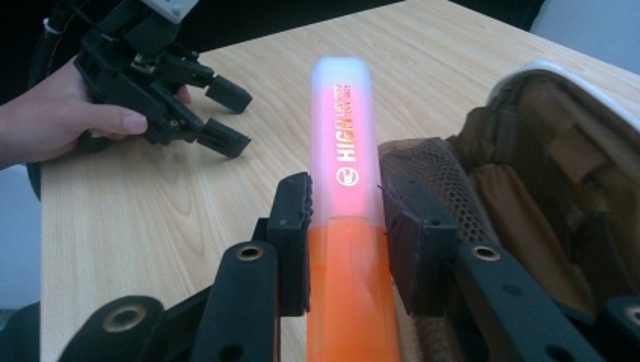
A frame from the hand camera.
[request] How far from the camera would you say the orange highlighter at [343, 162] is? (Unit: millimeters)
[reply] Around 105mm.
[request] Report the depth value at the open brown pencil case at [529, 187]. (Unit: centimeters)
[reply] The open brown pencil case at [529, 187] sits about 21.1cm away.
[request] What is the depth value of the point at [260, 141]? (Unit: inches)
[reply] 12.2in or so.
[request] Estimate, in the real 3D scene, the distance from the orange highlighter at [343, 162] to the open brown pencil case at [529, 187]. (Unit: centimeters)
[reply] The distance is about 16.7cm.
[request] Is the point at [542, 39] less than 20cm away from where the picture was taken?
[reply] no
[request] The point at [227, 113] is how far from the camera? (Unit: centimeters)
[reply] Roughly 34.3cm.
